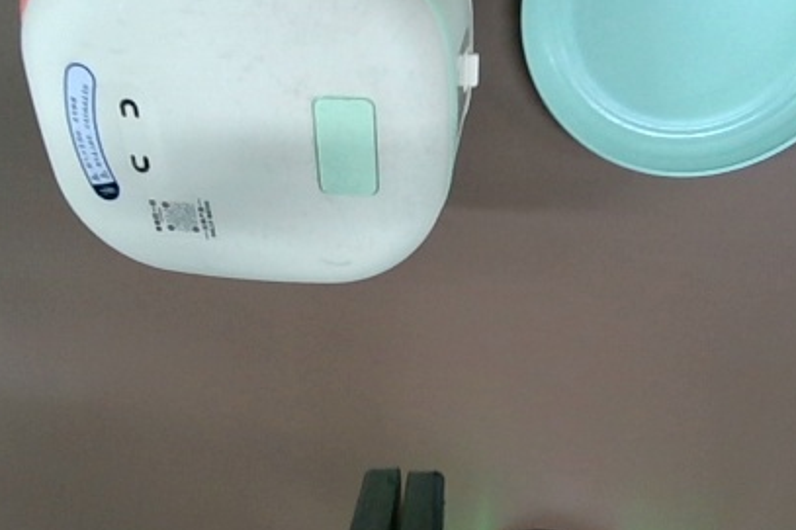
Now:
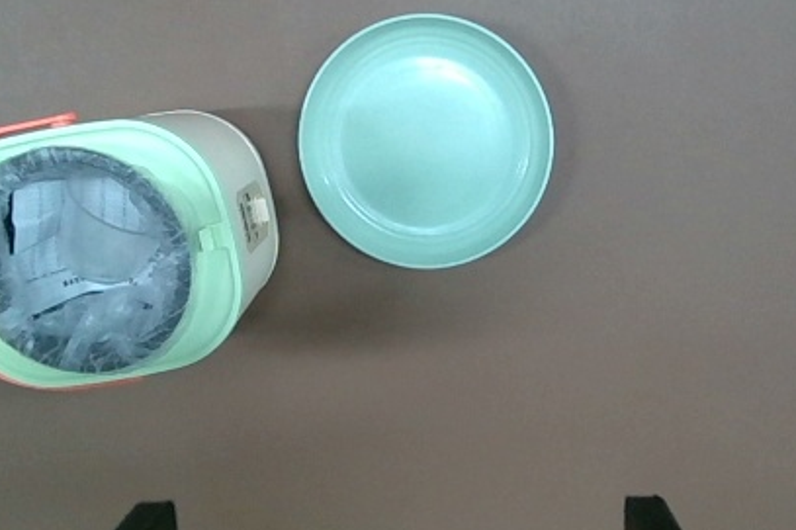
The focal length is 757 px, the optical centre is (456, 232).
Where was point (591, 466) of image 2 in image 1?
[754, 413]
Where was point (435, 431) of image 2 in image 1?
[590, 341]
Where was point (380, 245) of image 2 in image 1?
[592, 129]
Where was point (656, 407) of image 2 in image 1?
out of view
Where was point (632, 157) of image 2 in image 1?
out of view
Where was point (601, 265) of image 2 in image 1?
out of view
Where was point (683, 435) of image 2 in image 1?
out of view
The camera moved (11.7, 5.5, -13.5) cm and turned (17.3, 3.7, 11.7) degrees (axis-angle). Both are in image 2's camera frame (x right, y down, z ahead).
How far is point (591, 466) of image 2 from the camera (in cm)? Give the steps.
In image 1: (754, 413)
Lens distortion: small
With the camera's turn undone = (754, 413) rotated by (-17.3, -3.7, -11.7) degrees = (787, 602)
Shift in x = 787 − 591 = 196 px
Pixels from centre = 787 − 456 = 331 px
Depth = (focal length × move right − pixels from centre × move ahead) / shift = (757 × 11.7 − 331 × (-13.5)) / 196 = (8856.9 − (-4468.5)) / 196 = 13325.4 / 196 = 68.0 cm
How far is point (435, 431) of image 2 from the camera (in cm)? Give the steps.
In image 1: (590, 341)
Lens distortion: small
With the camera's turn undone = (590, 341) rotated by (-17.3, -3.7, -11.7) degrees = (595, 560)
Shift in x = 595 − 435 = 160 px
Pixels from centre = 595 − 456 = 139 px
Depth = (focal length × move right − pixels from centre × move ahead) / shift = (757 × 11.7 − 139 × (-13.5)) / 160 = (8856.9 − (-1876.5)) / 160 = 10733.4 / 160 = 67.1 cm
